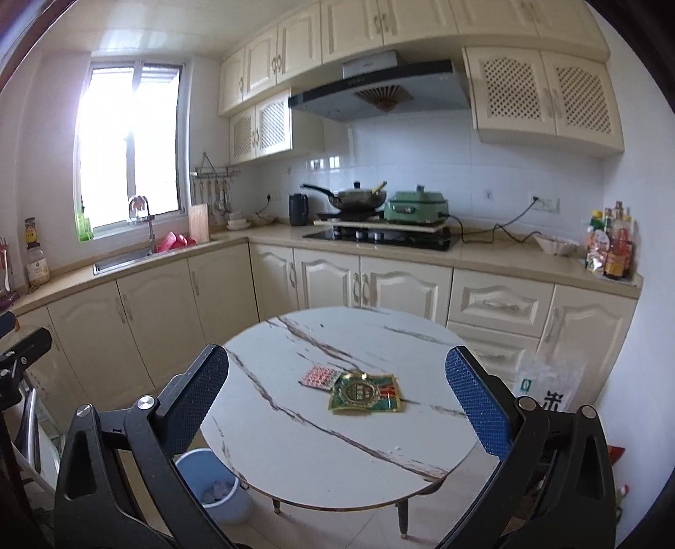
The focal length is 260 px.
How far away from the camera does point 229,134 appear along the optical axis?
1.90 m

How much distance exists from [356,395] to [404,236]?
3.181ft

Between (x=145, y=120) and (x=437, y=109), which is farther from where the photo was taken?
(x=145, y=120)

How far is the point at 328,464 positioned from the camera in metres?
0.28

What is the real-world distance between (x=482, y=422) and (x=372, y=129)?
1758mm

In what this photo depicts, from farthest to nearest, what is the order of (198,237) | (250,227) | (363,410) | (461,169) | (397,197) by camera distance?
1. (250,227)
2. (198,237)
3. (461,169)
4. (397,197)
5. (363,410)

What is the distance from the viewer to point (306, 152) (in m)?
1.75

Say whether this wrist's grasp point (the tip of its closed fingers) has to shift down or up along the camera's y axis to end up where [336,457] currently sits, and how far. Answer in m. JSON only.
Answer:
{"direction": "down", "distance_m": 0.214}

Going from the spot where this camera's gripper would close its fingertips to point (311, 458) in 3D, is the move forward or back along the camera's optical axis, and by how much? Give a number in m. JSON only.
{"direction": "forward", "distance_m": 0.162}

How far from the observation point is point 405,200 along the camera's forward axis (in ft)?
3.48

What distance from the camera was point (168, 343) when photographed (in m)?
1.25

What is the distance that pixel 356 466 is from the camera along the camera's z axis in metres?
0.27

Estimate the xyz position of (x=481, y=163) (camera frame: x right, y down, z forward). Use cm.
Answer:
(81.5, -60.5, 119.2)

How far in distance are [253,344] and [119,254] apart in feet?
4.96

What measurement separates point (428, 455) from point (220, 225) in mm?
2142

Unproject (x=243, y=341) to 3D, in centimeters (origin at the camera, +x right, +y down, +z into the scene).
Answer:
(-21.8, 16.4, 58.6)

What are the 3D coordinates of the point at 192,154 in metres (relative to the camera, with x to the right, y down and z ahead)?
(-1.126, -0.938, 1.696)

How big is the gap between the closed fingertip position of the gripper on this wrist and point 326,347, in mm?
452

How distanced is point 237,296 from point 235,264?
0.709 feet

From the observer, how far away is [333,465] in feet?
0.92

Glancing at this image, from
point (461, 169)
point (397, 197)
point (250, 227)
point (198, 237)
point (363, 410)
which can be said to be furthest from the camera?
point (250, 227)

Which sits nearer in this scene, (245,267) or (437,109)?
(437,109)

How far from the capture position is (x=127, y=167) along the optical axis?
4.443 ft

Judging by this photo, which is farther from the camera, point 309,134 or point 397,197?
point 309,134

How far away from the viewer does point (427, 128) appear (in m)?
1.31

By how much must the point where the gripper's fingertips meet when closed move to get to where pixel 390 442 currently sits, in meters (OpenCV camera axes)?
(0.078, 0.204, 0.181)

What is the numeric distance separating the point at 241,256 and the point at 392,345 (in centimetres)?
130.1
